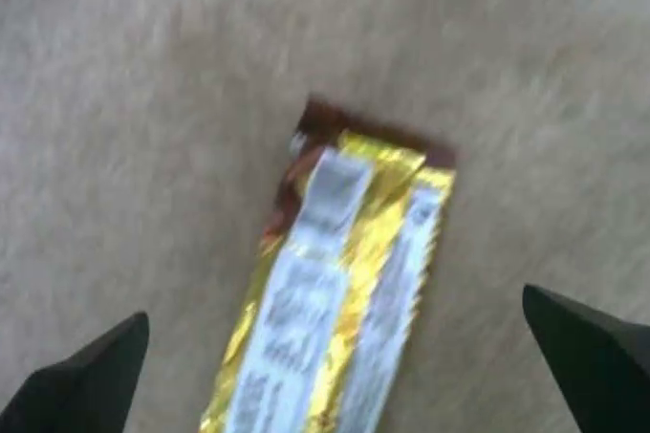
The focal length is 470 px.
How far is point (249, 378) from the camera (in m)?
0.19
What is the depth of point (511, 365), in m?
0.19
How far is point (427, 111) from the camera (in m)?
0.22
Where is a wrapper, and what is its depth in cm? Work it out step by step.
Pixel: (365, 186)
Edge pixels: (227, 346), (384, 397)
Size in pixels = √((384 - 227)² + (397 - 346)²) = 165 px
Actual size ≈ 6.8 cm
Distance from the camera = focal length · actual size / size in pixels = 470 · 6.8 / 165 = 19.4 cm
